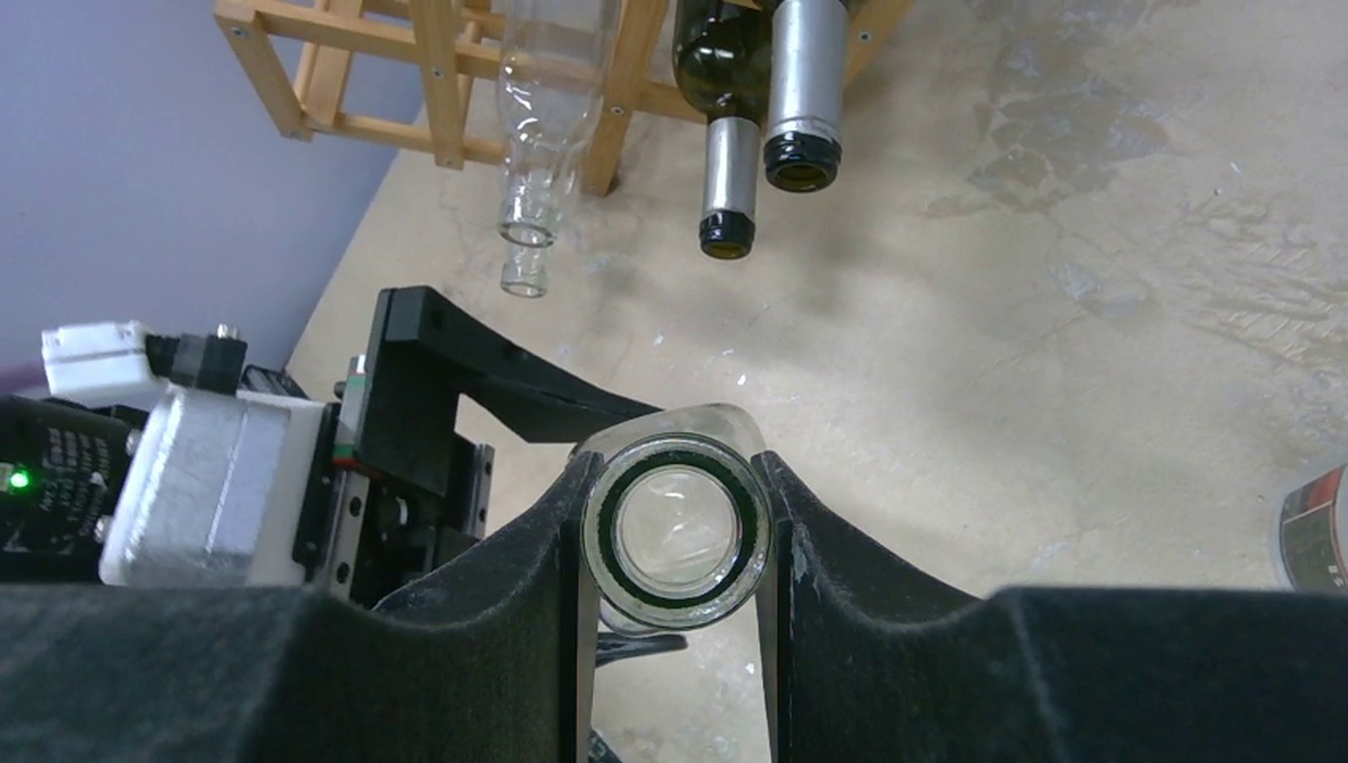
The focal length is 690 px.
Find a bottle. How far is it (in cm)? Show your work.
Pixel: (801, 151)
Edge pixels: (771, 96), (841, 96)
Span in pixels = 841 - 771 = 70 px
Real span: about 2.6 cm
Distance = focal length * real span / span in pixels = 690 * 2.6 / 70 = 25.6 cm
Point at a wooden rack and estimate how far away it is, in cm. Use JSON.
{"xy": [433, 43], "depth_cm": 36.4}
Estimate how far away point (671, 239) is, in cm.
47.7
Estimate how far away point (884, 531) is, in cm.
35.8
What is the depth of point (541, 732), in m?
0.080
